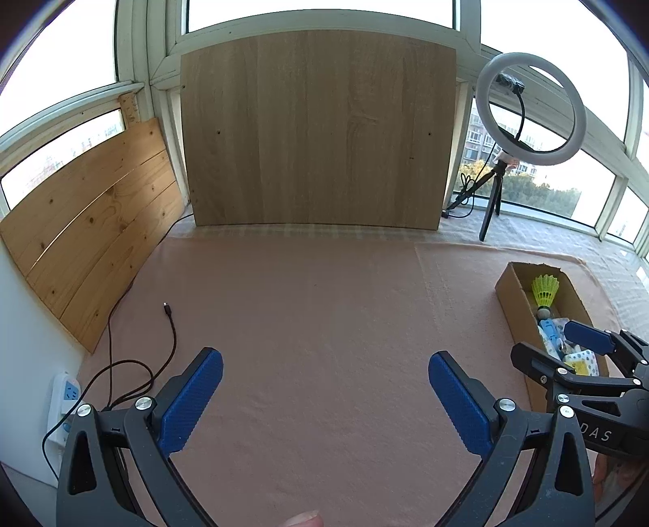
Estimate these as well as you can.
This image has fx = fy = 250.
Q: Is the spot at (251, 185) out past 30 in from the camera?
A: No.
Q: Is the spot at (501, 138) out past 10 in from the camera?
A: Yes.
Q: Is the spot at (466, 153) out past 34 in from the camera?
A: No.
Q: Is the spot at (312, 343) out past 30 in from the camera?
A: No.
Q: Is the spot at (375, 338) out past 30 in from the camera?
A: No.
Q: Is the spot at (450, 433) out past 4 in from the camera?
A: Yes.
